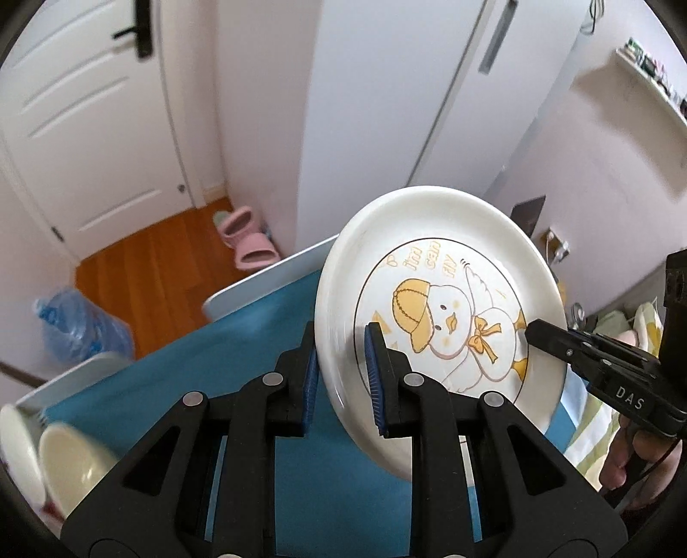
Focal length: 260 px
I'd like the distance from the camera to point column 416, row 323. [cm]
14.2
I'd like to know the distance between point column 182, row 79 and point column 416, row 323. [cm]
99.9
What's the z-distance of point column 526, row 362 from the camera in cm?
14.0
